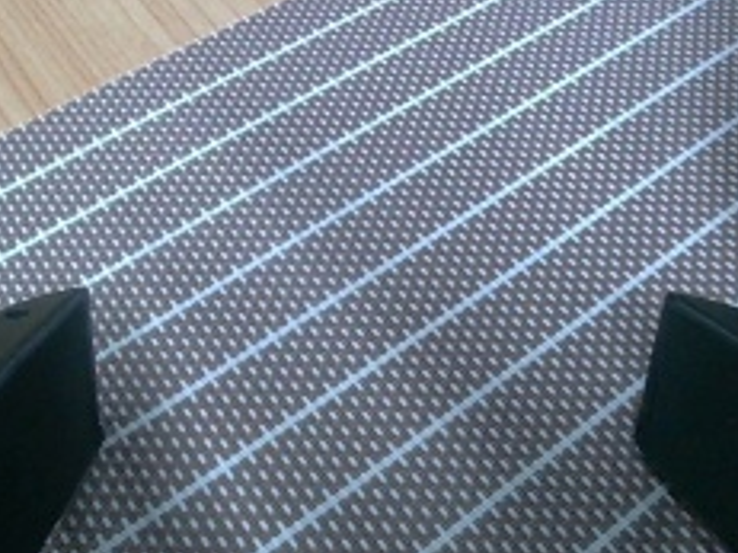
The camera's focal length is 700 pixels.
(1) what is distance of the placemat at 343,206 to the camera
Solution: ~12.1 cm
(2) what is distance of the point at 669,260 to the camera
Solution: ~12.1 cm
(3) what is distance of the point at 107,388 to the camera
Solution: ~10.1 cm
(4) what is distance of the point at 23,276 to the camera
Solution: ~10.9 cm
